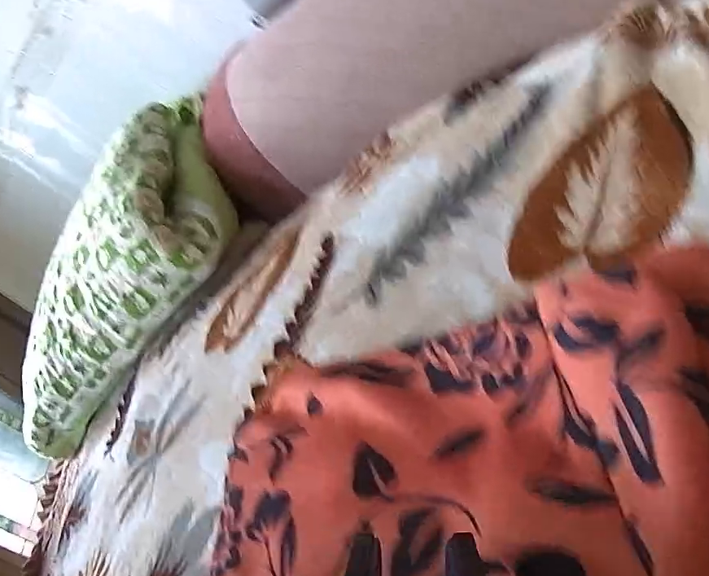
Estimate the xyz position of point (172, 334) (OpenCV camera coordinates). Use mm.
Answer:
(-228, 49, 601)

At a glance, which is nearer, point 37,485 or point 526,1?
point 526,1

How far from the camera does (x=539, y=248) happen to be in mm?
264

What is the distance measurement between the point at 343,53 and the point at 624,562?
0.546m

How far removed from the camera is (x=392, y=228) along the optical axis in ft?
1.272

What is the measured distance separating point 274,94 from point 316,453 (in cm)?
48.0

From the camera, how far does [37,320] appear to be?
68.2 cm

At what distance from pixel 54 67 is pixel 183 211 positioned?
0.584 metres

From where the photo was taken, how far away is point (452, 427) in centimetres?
17.2

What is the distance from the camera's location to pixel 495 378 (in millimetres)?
171

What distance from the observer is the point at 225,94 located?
622mm

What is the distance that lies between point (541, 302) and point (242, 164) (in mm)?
532

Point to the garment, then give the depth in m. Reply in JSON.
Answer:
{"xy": [480, 426], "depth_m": 0.163}

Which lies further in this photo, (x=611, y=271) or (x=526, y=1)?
(x=526, y=1)

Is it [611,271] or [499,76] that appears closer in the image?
[611,271]

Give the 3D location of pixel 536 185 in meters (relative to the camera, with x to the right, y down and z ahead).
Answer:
(0.110, -0.068, 0.295)

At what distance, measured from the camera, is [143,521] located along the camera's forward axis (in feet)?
1.301

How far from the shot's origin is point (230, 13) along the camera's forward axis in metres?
0.743
